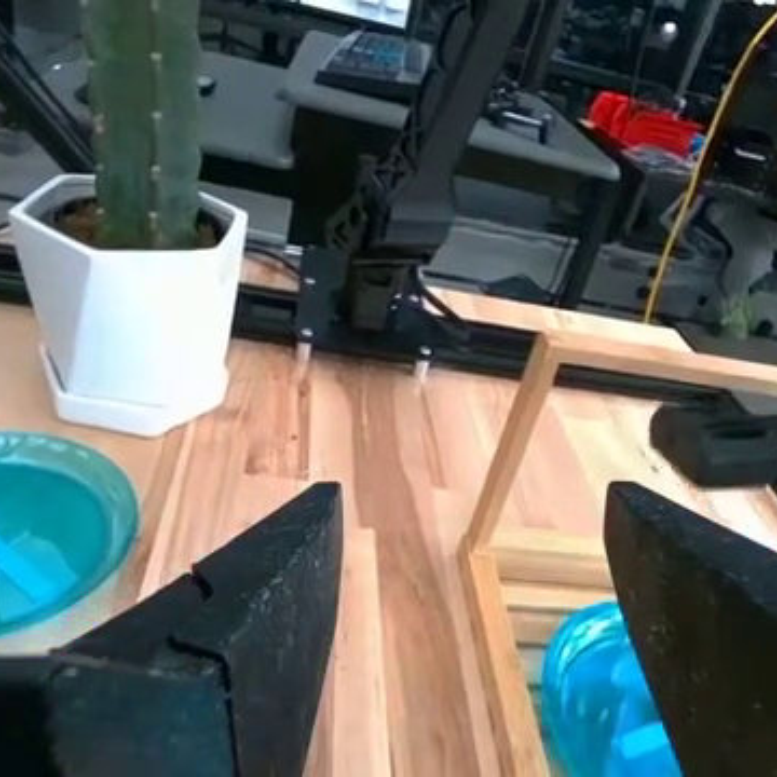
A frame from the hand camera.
Is a small leftward camera yaw a good way to centre the cactus?
=> yes
Suppose the arm on whichever side of the frame is closer handles the cactus. Is that the left-side arm?
=> yes
